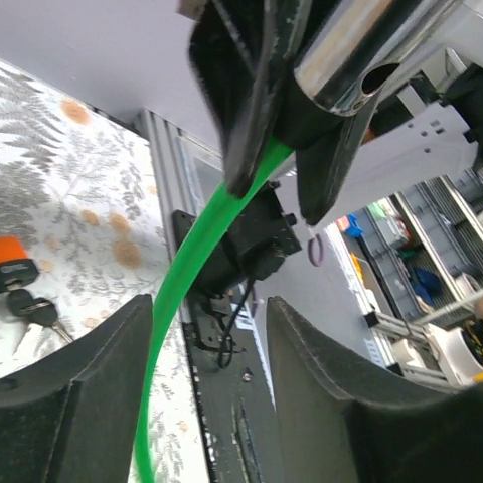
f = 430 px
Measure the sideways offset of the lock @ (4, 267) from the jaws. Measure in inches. 6.5in left
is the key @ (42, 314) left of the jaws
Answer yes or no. Yes
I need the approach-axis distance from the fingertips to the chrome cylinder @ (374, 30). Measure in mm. 43mm
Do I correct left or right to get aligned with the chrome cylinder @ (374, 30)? Right
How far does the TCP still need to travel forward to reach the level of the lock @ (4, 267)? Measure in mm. 126mm
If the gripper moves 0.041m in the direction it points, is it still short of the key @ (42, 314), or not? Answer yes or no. Yes
